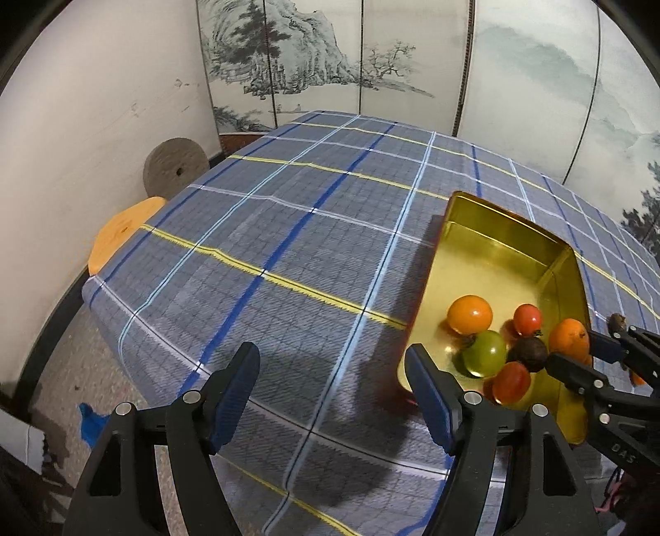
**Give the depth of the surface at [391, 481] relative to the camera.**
~0.126 metres

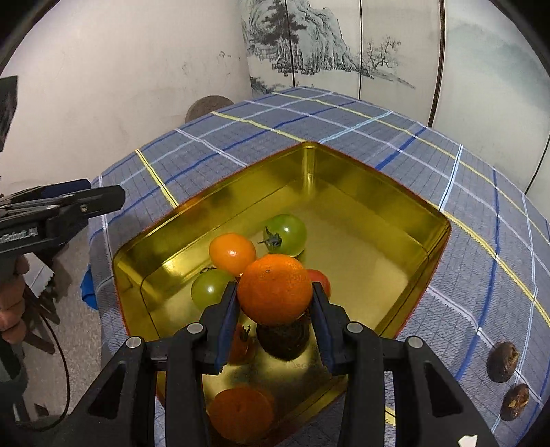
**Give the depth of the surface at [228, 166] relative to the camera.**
~0.289 metres

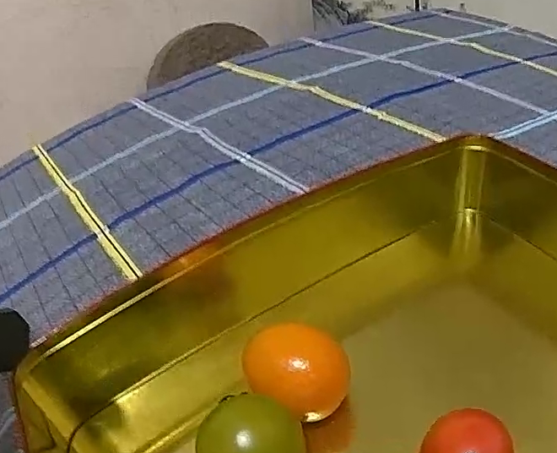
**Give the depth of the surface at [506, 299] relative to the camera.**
~0.213 metres

